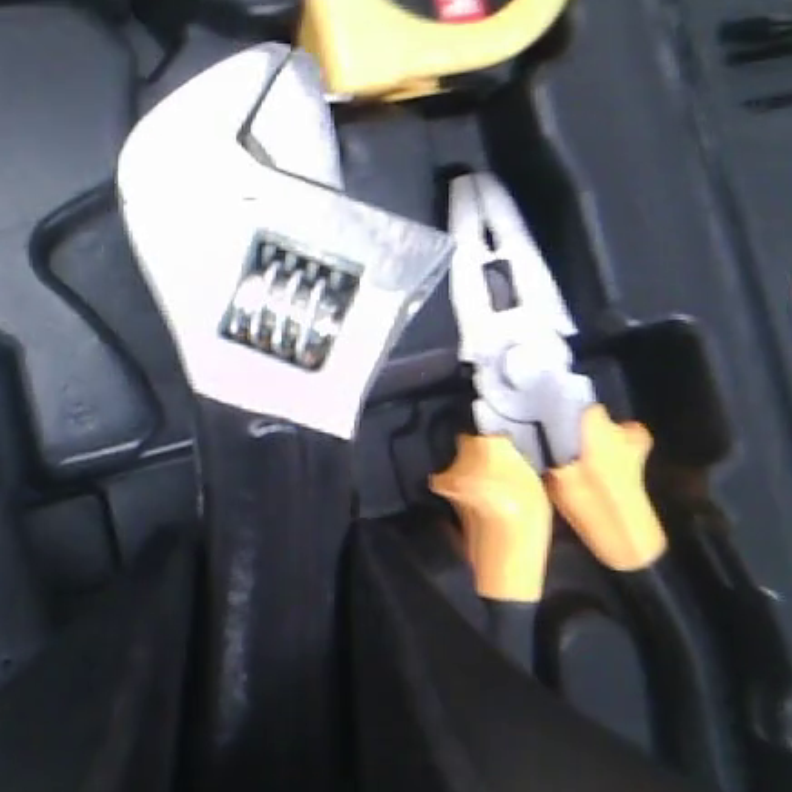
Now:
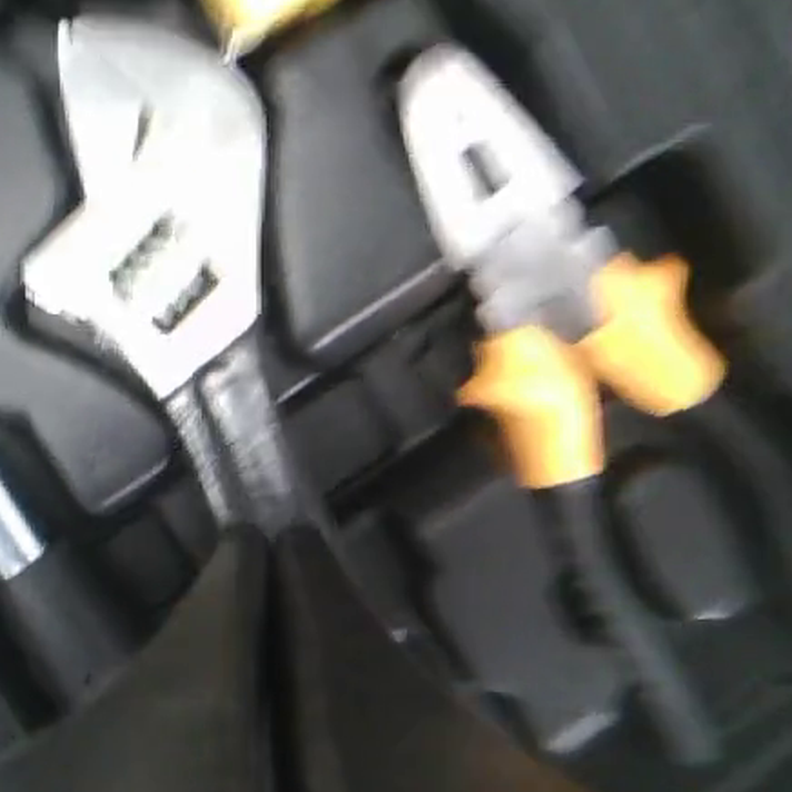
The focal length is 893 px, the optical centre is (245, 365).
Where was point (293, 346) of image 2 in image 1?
hidden
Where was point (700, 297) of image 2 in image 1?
[655, 461]
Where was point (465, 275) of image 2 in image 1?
[469, 367]
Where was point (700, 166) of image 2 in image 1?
[681, 350]
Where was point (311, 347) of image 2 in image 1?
hidden
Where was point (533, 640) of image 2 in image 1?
hidden
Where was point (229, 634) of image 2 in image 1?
on the gripper
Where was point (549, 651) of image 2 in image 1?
hidden
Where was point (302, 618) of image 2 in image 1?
on the gripper
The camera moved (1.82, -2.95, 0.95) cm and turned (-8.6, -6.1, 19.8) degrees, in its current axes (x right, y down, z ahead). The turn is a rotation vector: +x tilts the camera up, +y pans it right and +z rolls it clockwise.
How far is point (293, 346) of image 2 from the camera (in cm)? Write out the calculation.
Same point in image 1: hidden, so can't triangulate
Estimated depth ≈ 16.1 cm
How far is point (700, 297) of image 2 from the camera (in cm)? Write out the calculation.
Same point in image 1: (655, 461)
Lens distortion: small
Corrected for the turn = (655, 461) rotated by (8.6, 6.1, -19.8) degrees = (764, 160)
Disparity in y = 160 - 297 = -137 px
Pixels from centre = 160 - 365 = -205 px
Depth = (focal length × move down - pixels from centre × move ahead) / disparity = (893 × (-2.95) - (-205) × 0.95) / (-137) = (-2634.35 - (-194.75)) / (-137) = -2439.6 / (-137) = 17.8 cm
